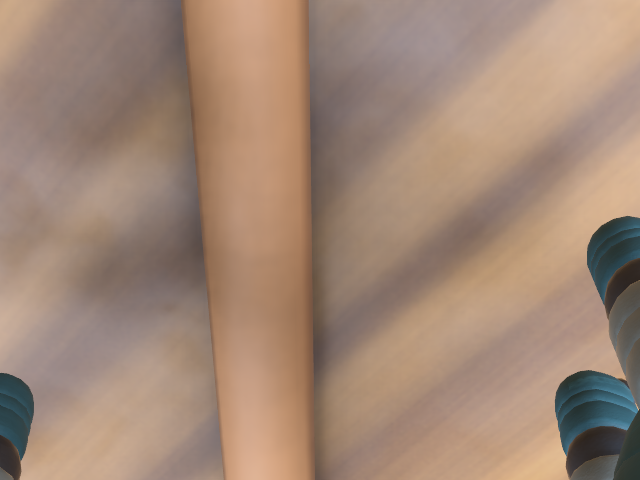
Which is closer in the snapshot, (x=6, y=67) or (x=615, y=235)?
(x=615, y=235)

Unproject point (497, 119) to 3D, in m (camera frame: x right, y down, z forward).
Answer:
(0.046, -0.031, 0.156)

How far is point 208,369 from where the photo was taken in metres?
0.18

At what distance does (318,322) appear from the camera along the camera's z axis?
0.588 feet

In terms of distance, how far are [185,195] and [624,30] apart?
4.72 inches

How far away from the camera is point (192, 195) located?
16.3 cm

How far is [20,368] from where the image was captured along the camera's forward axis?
0.605ft

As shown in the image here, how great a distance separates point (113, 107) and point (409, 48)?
0.252 ft

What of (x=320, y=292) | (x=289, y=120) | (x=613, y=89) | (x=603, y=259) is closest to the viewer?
(x=603, y=259)

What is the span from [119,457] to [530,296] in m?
0.14

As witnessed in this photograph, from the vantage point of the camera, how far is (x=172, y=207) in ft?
0.54

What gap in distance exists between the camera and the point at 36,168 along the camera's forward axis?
160mm

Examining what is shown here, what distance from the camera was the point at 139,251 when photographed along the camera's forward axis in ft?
0.56

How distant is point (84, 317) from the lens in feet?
0.58

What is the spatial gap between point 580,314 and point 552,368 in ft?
0.07

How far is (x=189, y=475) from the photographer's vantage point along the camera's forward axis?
0.662ft

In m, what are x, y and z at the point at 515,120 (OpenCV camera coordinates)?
(0.051, -0.031, 0.156)

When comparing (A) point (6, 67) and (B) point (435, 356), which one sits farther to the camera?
(B) point (435, 356)

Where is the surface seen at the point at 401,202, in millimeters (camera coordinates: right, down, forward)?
(22, -10, 164)

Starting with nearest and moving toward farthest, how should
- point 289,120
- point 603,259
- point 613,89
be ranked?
point 603,259
point 289,120
point 613,89

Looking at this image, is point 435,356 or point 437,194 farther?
point 435,356

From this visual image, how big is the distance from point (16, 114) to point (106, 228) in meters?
0.04

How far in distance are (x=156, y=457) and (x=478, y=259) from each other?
0.12 m
